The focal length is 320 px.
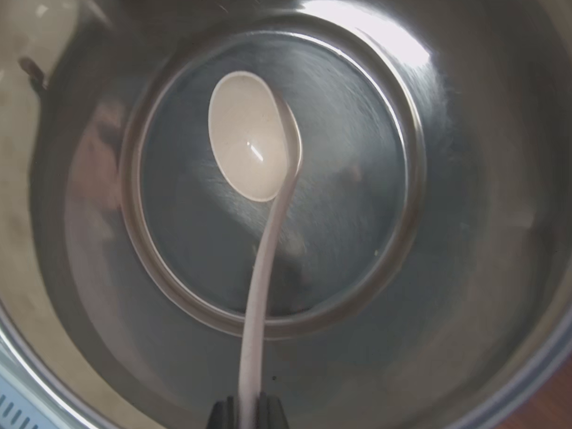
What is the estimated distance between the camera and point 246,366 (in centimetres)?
9.7

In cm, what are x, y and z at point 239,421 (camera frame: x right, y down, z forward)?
(-1.3, 5.2, 8.0)

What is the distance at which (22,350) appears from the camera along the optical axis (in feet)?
0.37

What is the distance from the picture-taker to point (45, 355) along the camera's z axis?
0.392 ft

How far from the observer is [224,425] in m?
0.08

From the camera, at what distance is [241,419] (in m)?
0.08

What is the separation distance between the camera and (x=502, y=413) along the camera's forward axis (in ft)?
0.42

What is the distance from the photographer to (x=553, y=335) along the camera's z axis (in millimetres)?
133

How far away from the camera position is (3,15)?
0.404 feet

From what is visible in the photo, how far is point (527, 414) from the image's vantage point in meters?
0.30
